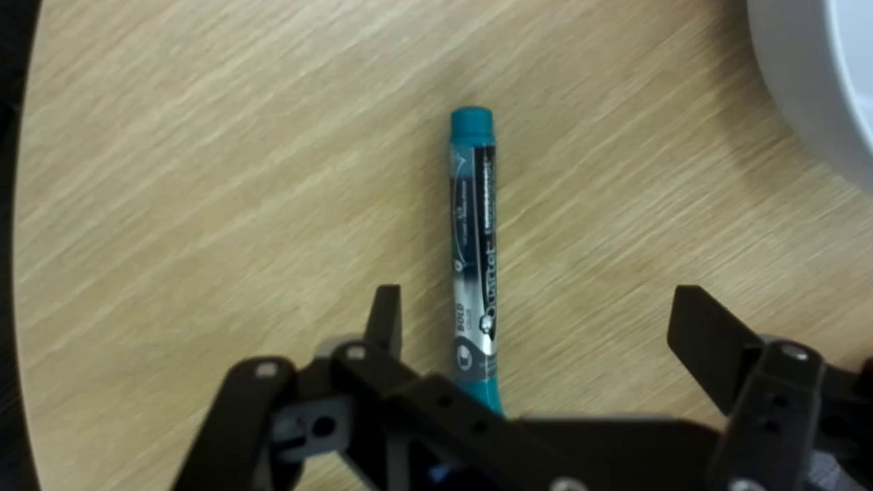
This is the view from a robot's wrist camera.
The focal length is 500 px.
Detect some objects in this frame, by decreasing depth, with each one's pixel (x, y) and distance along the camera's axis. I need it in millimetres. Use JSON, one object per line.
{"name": "teal marker", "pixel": [472, 140], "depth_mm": 156}
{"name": "white bowl", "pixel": [814, 58], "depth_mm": 136}

